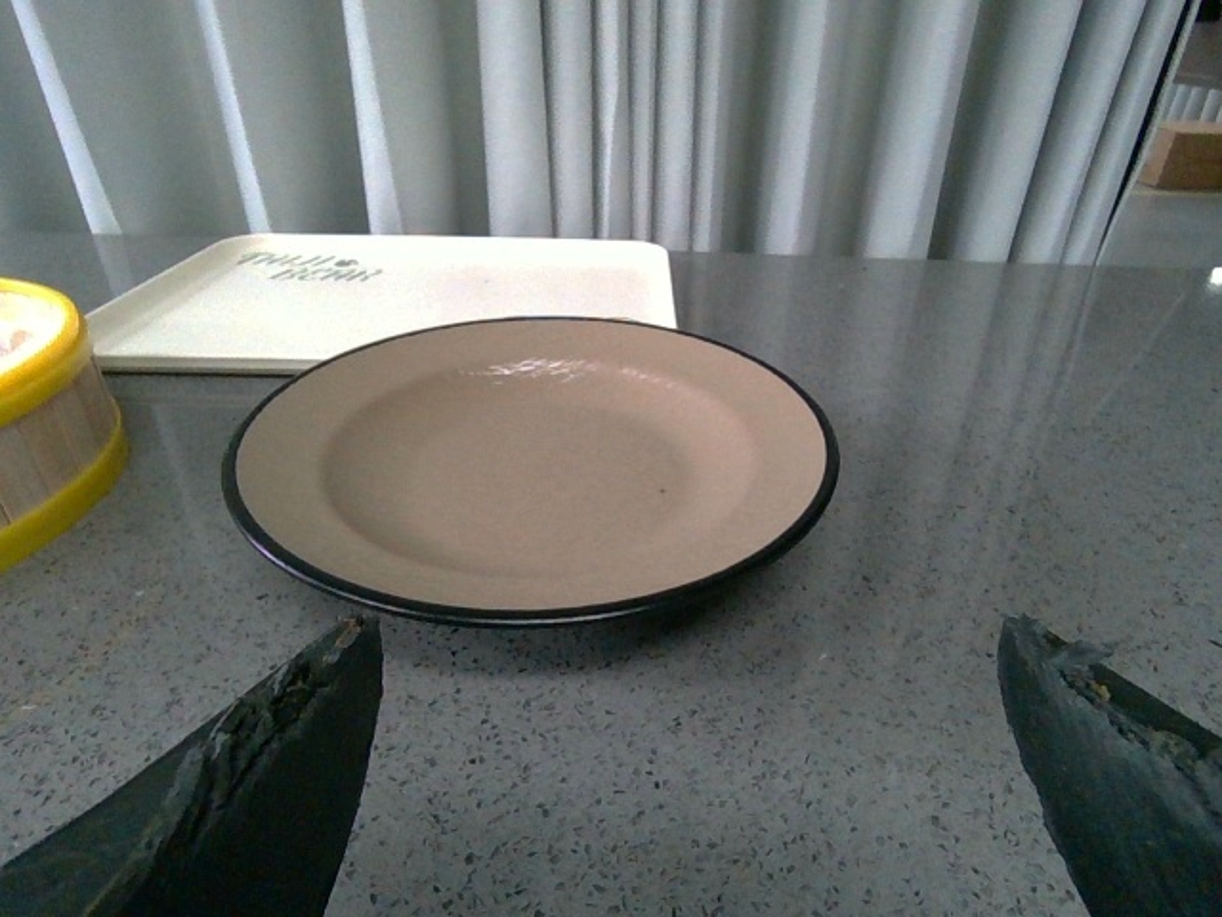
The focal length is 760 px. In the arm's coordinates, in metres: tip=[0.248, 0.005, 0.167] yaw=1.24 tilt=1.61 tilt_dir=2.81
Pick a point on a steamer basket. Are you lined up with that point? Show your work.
Steamer basket: pixel (62, 430)
Spot straight below the gripper: below the image
Gap right in the image ≈ -0.232 m
Gap up in the image ≈ 0.199 m
Image right, in the arm's axes = (cos(yaw), sin(yaw)) = (cos(1.24), sin(1.24)) = (0.325, 0.946)
Image up, in the arm's axes = (-sin(yaw), cos(yaw)) = (-0.946, 0.325)
Move = gap right * image right + gap up * image up = -0.232 * (0.325, 0.946) + 0.199 * (-0.946, 0.325) = (-0.264, -0.155) m
New position = tip + move = (0.248, 0.005) + (-0.264, -0.155) = (-0.016, -0.150) m
Length of the move = sqrt((-0.264)^2 + (-0.155)^2) = 0.306 m
Lined up (within 0.02 m)? 0.306 >= 0.02, so no
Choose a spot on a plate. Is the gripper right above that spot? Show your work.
Plate: pixel (510, 469)
Spot straight below the gripper: below the image
Gap right in the image ≈ -0.052 m
Gap up in the image ≈ 0.205 m
Image right, in the arm's axes = (cos(yaw), sin(yaw)) = (cos(1.24), sin(1.24)) = (0.325, 0.946)
Image up, in the arm's axes = (-sin(yaw), cos(yaw)) = (-0.946, 0.325)
Move = gap right * image right + gap up * image up = -0.052 * (0.325, 0.946) + 0.205 * (-0.946, 0.325) = (-0.211, 0.017) m
New position = tip + move = (0.248, 0.005) + (-0.211, 0.017) = (0.037, 0.022) m
Length of the move = sqrt((-0.211)^2 + 0.017^2) = 0.212 m
Lined up (within 0.02 m)? 0.212 >= 0.02, so no
